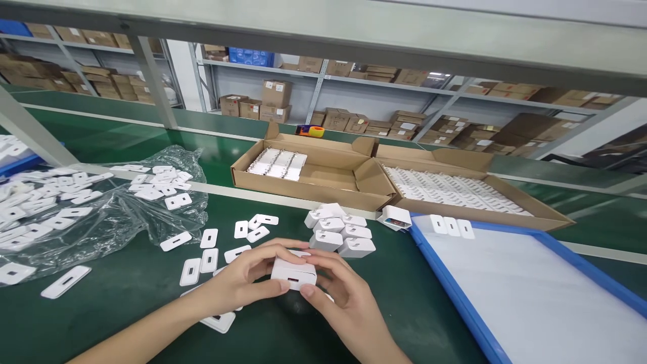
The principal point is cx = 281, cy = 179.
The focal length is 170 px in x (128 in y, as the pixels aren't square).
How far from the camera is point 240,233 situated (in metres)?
0.344

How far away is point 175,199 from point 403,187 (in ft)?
2.070

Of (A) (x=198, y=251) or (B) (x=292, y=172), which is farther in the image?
(B) (x=292, y=172)

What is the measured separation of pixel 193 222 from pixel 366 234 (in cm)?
35.5

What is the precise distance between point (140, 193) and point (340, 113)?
10.466 ft

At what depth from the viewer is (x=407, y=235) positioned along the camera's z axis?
15.30 inches

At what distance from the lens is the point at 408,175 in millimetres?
563

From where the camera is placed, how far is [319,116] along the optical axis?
2836mm

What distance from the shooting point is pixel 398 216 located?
377mm

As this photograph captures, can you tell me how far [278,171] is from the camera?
496mm

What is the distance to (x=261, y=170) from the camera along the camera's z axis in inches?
18.87

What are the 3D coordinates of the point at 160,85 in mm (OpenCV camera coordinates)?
(-474, -490, 656)

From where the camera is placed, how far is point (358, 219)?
1.140 ft

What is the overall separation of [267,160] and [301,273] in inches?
16.62

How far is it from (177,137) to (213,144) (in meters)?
4.708

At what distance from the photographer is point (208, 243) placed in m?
0.319

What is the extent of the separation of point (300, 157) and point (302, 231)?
0.335 metres

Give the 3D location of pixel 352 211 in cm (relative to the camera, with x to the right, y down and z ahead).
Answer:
(18.4, 10.8, 43.8)

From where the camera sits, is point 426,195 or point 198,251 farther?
point 426,195

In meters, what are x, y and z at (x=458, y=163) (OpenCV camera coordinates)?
(0.729, -0.088, 0.690)
